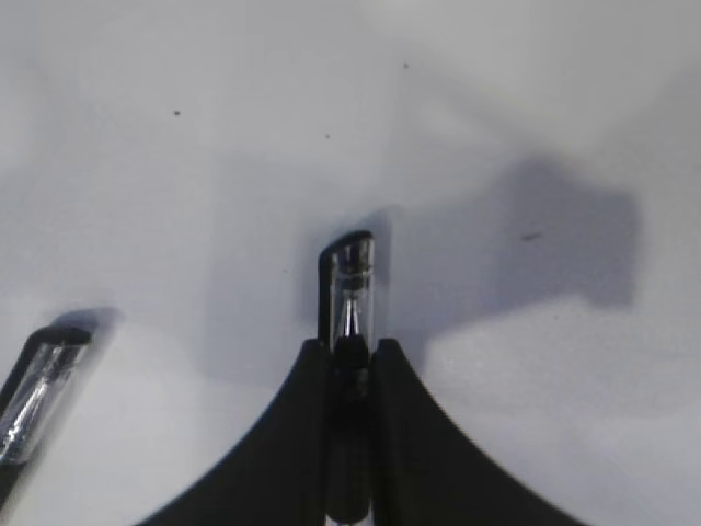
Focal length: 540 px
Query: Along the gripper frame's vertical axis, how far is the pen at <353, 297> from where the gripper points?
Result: 1.4cm up
